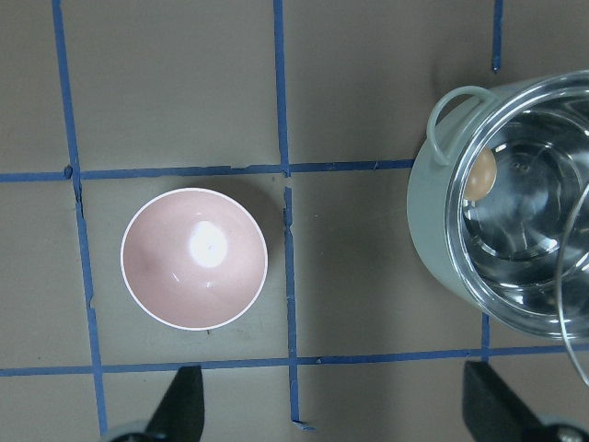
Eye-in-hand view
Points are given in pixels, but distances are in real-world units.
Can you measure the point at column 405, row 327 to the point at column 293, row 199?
20.8 centimeters.
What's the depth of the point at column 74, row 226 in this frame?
48.7 centimeters.
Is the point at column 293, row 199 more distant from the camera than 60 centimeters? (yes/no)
No.
